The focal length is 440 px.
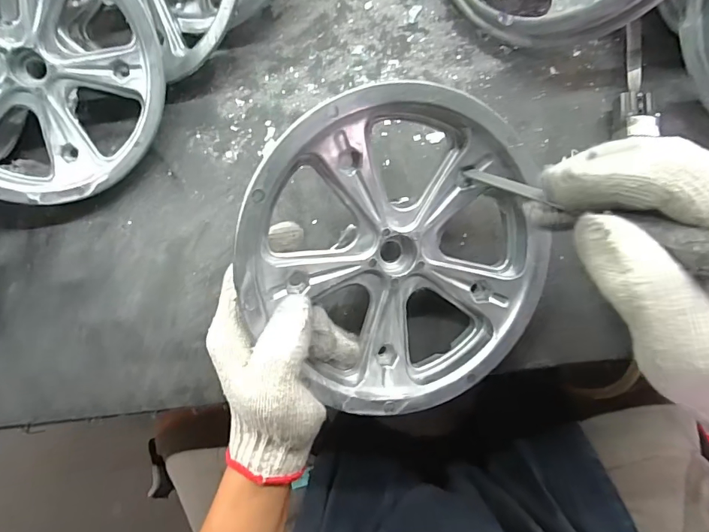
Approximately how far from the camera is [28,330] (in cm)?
39.1

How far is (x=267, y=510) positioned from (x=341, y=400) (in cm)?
9.2

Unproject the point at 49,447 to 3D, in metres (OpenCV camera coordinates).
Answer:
(-0.819, 0.488, 1.183)

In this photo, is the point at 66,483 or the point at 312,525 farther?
the point at 66,483

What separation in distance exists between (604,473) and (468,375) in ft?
0.67

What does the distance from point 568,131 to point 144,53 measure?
35.4cm

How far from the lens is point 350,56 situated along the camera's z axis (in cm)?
39.6

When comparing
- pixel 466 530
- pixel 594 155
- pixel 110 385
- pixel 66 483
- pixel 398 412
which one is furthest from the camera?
pixel 66 483

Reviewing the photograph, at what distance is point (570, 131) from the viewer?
1.200 ft

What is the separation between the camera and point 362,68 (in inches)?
15.45

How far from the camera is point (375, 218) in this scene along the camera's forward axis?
0.982 feet

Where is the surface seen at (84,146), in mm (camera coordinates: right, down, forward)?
(-236, -105, 385)

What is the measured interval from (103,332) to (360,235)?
0.813ft

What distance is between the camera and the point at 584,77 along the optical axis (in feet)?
1.21

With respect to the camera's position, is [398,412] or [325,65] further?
[325,65]

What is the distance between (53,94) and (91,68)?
0.128 ft

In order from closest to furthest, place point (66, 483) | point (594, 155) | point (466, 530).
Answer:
point (594, 155)
point (466, 530)
point (66, 483)

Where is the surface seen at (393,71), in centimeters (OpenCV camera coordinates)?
(3.5, -17.3, 39.0)

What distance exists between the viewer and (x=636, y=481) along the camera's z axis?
401 mm

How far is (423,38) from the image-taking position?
392 mm

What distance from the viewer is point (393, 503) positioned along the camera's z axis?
0.45 m

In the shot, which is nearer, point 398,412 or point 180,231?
point 398,412

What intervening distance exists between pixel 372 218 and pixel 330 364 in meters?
0.11
